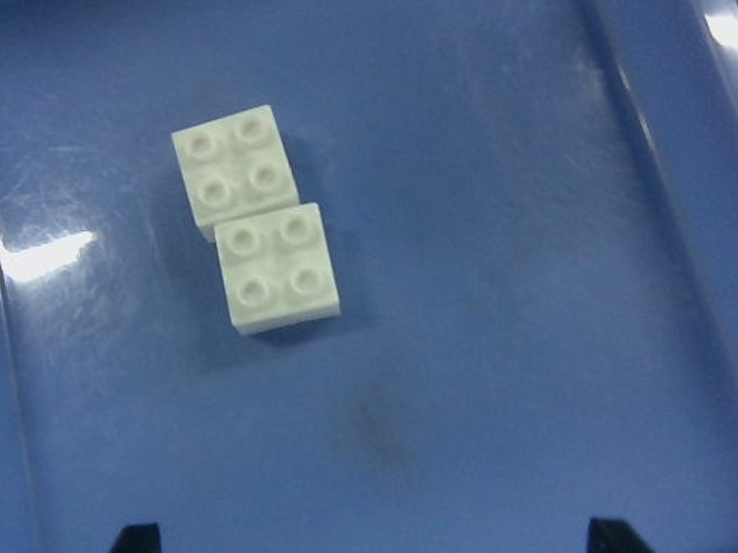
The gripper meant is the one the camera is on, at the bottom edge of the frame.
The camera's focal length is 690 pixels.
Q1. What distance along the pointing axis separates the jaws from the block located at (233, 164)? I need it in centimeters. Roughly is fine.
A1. The block located at (233, 164): 6 centimeters.

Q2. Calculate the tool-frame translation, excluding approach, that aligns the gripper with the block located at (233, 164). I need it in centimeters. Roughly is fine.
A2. The gripper should go 4 centimeters to the left and 9 centimeters up.

